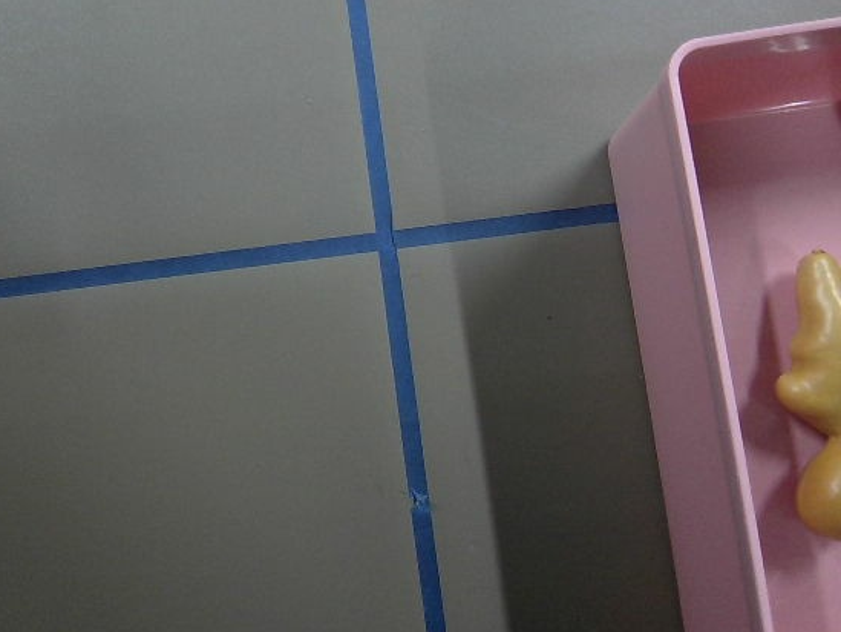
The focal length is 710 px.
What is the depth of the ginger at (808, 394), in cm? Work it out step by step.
Real span ≈ 13.2 cm
Endpoints: (808, 255), (808, 526)
Span in the image = 526 - 255 = 271 px
Depth = focal length × real span / span in the image = 710 × 13.2 / 271 = 34.6 cm
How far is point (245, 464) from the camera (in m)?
0.372
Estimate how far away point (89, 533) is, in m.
0.372
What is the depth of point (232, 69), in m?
0.387
